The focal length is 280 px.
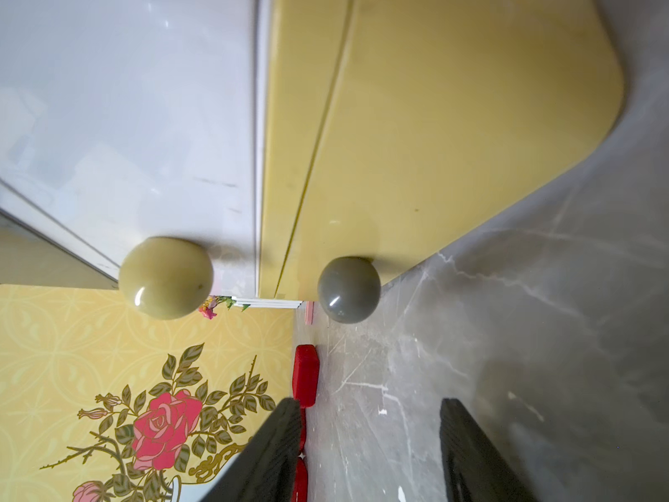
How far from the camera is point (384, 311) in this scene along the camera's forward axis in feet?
0.567

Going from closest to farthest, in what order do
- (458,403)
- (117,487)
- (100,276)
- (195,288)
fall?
1. (458,403)
2. (195,288)
3. (100,276)
4. (117,487)

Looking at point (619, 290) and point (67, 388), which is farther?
point (67, 388)

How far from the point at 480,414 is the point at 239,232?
0.102m

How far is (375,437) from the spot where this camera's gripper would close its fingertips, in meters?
0.091

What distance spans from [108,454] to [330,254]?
703 millimetres

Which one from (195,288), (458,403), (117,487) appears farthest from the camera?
(117,487)

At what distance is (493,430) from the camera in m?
0.087

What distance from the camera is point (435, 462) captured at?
0.111 metres

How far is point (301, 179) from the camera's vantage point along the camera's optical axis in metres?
0.072

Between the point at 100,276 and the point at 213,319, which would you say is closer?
the point at 100,276

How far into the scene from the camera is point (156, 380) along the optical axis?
0.626 m

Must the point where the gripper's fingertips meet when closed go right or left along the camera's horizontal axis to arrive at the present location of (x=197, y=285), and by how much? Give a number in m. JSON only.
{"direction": "left", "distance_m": 0.058}

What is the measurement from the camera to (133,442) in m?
0.583

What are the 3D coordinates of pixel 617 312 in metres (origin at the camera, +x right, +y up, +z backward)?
(0.064, -0.013, -0.057)

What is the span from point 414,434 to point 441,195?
0.356 ft

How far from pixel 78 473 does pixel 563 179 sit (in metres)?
0.801

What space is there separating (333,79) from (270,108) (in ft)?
0.043

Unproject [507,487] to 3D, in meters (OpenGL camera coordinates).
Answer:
(0.037, -0.047, -0.057)

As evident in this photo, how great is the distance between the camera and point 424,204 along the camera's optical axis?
0.264ft

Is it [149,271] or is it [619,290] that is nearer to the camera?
[619,290]

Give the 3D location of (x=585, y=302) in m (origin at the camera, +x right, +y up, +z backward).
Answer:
(0.062, -0.012, -0.063)

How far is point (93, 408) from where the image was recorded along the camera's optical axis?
0.588 meters

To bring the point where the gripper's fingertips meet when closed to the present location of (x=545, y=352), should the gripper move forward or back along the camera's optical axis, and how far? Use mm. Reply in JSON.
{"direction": "back", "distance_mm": 22}

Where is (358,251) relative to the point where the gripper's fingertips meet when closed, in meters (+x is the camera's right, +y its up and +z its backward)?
(0.000, 0.051, -0.024)

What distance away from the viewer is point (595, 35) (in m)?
0.047
